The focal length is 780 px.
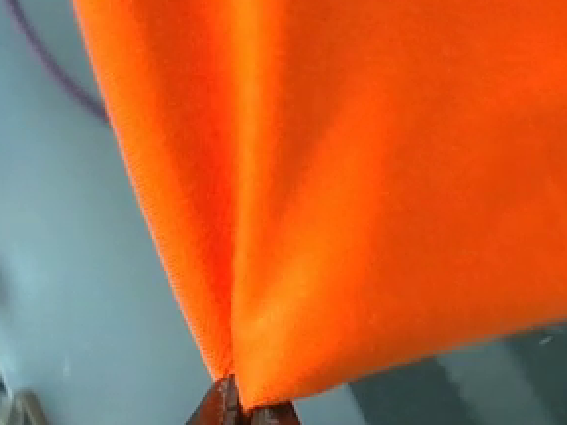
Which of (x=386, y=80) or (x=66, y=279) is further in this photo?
(x=66, y=279)

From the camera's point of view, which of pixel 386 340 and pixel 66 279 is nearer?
pixel 386 340

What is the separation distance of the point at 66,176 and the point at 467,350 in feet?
1.11

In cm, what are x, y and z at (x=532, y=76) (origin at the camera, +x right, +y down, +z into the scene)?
(5.4, -2.9, 17.3)

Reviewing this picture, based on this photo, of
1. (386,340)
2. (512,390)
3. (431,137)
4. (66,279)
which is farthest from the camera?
(66,279)

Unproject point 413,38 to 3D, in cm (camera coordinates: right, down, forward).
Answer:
(2.7, -3.6, 16.5)

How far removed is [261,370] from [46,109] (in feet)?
1.53

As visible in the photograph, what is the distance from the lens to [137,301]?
1.584 feet

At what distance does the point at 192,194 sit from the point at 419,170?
0.05 m

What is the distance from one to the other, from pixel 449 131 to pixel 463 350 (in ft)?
0.51

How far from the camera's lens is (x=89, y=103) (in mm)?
506

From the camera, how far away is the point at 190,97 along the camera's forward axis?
152mm

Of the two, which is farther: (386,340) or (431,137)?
(431,137)

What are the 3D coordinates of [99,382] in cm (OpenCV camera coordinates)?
(-12.9, 11.9, 53.5)

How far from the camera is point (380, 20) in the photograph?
0.16m

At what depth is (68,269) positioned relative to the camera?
553 mm

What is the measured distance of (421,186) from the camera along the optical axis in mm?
156

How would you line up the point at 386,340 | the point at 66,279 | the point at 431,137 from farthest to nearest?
the point at 66,279 → the point at 431,137 → the point at 386,340

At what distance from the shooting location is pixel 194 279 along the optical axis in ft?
0.47

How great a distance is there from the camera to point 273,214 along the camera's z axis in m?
0.14

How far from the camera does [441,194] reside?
0.16 meters

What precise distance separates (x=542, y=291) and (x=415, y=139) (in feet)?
0.14

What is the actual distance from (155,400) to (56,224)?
161 millimetres
